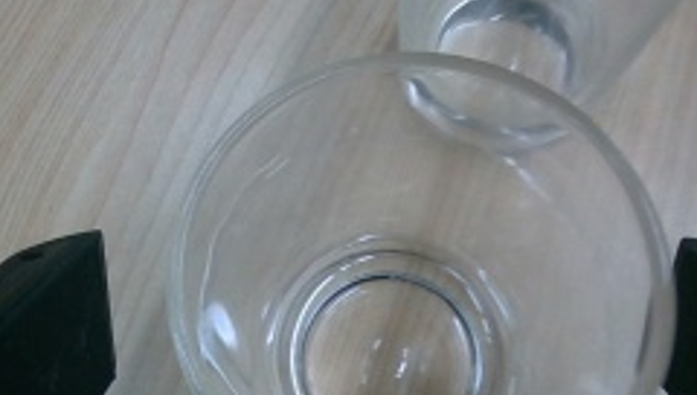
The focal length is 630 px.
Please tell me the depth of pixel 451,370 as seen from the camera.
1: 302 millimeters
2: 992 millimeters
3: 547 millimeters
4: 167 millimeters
4

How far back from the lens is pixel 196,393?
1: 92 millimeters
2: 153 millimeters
2

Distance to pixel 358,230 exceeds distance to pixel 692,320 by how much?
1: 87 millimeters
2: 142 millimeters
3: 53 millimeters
1

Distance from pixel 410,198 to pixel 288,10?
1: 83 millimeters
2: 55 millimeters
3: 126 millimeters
1

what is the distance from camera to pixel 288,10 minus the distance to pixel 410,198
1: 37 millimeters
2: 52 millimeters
1

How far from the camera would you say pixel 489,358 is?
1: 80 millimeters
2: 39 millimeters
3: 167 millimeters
3

